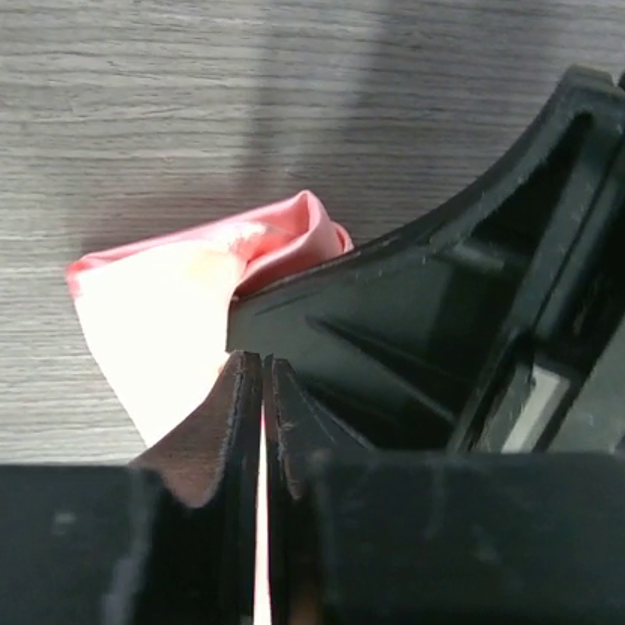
In the photo, does the cloth at (x=153, y=298) appear to the left of the hand? True or false? True.
How much more forward travel do the fingers need to be level with the cloth at (x=153, y=298)? Estimated 3.3 centimetres.
